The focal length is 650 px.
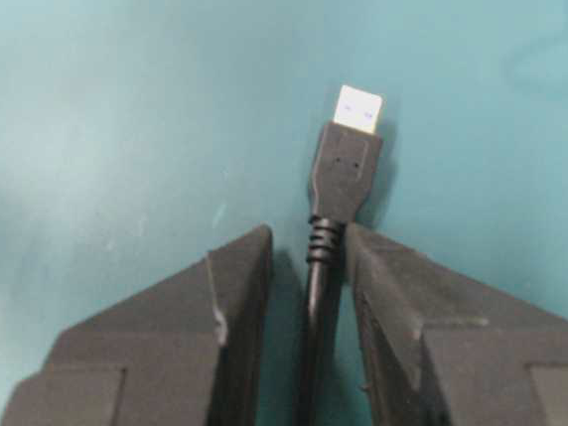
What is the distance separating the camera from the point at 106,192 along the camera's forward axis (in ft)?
0.47

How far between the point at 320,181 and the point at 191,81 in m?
0.04

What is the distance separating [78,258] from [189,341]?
2.74 inches

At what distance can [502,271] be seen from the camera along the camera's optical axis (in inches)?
5.44

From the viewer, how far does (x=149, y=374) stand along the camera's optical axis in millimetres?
73

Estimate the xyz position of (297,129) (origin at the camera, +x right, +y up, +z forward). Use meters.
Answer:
(0.003, 0.019, 0.147)

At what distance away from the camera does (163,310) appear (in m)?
0.09

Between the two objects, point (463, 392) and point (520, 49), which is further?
point (520, 49)

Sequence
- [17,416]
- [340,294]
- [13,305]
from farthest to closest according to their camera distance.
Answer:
1. [340,294]
2. [13,305]
3. [17,416]

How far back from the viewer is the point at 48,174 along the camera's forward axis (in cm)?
14.5

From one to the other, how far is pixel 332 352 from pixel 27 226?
0.08 metres

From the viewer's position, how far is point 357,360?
140mm

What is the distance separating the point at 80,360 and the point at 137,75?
0.09 meters

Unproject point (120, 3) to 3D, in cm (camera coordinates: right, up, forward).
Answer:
(-3.9, 5.1, 15.8)

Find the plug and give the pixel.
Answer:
[347, 166]

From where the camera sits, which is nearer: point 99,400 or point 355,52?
point 99,400

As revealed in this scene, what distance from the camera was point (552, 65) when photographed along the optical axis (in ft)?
0.49

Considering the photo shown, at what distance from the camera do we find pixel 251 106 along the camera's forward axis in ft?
0.49
